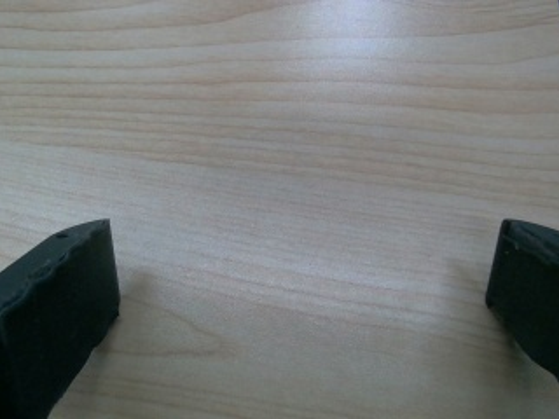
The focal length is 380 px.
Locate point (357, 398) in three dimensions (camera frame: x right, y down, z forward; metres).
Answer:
(0.018, 0.044, 0.088)

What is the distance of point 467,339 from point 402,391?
0.02 m

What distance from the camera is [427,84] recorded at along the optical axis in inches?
5.16

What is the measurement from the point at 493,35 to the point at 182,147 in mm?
122

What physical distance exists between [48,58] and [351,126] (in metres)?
0.11

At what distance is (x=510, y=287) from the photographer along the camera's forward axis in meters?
0.08

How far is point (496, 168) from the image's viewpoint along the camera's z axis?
0.381ft

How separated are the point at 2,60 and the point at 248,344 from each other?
13.3 centimetres

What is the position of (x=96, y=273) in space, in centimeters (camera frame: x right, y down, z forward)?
(-3.7, 1.3, 7.5)

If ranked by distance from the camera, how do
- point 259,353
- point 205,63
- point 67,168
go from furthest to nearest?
1. point 205,63
2. point 67,168
3. point 259,353

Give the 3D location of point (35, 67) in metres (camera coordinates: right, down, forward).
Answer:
(-0.086, -0.050, 0.131)

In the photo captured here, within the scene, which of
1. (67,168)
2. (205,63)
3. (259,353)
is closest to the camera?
(259,353)

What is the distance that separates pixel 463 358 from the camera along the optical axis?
9.2cm

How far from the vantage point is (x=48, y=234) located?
104mm

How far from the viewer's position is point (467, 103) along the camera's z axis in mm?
127

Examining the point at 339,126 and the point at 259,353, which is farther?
the point at 339,126

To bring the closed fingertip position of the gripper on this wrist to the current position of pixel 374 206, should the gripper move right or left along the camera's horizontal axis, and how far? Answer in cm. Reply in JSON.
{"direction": "right", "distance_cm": 2.1}

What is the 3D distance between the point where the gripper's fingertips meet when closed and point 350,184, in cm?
2.0

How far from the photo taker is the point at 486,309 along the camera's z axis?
97 mm

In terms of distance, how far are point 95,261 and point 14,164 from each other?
6.3 cm

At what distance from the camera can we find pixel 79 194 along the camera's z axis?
0.358ft

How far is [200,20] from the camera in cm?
14.3

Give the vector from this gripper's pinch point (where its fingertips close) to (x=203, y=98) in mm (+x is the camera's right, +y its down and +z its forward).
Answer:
(-31, -44, 14)

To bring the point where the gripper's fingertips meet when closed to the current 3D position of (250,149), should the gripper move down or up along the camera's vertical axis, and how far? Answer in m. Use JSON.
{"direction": "up", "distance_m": 0.025}

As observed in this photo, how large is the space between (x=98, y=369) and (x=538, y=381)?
0.10 metres

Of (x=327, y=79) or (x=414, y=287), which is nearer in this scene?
(x=414, y=287)
